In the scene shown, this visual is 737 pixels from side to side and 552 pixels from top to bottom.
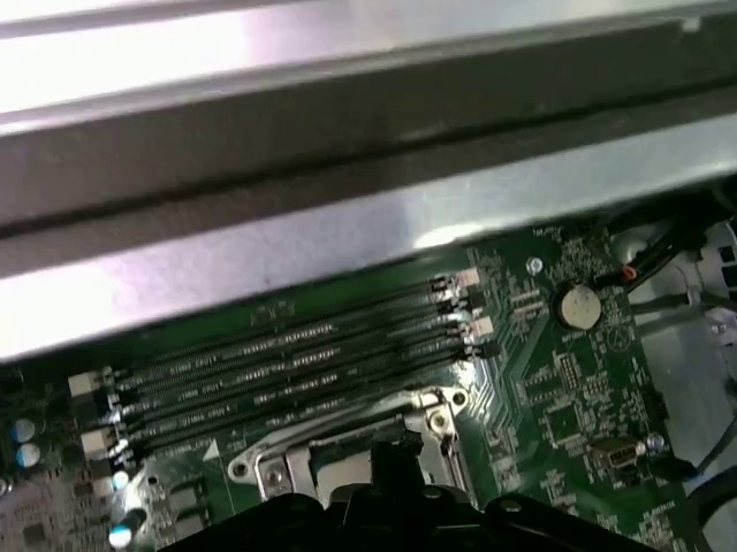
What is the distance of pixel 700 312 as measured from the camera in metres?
0.242

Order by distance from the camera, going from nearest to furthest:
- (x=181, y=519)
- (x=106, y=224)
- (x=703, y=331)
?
(x=106, y=224) < (x=181, y=519) < (x=703, y=331)

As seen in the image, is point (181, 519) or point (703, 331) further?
point (703, 331)

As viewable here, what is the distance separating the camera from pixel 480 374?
202mm

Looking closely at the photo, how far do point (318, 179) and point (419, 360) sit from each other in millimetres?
161

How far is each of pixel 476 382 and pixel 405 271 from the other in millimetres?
58

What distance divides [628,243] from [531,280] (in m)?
0.069

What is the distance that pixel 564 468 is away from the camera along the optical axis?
205mm

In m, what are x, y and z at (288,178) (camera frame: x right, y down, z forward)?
(-0.007, -0.010, 0.043)

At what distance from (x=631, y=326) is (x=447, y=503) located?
157mm

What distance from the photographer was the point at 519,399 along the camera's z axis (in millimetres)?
204

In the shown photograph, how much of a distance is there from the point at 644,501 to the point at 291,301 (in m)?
0.188

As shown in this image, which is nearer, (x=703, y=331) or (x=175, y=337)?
(x=175, y=337)

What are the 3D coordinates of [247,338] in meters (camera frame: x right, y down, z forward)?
(-0.049, 0.023, 0.185)

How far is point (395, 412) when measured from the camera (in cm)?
19.0

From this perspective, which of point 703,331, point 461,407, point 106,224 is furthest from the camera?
point 703,331

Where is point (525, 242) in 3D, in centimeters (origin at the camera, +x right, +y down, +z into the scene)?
(7.4, -1.9, 21.2)

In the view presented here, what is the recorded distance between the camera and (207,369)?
181 millimetres

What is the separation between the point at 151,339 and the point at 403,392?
0.104 meters

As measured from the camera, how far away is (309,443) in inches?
7.20

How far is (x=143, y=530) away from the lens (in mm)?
173

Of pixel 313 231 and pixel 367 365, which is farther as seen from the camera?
pixel 367 365

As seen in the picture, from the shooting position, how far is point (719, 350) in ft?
0.786
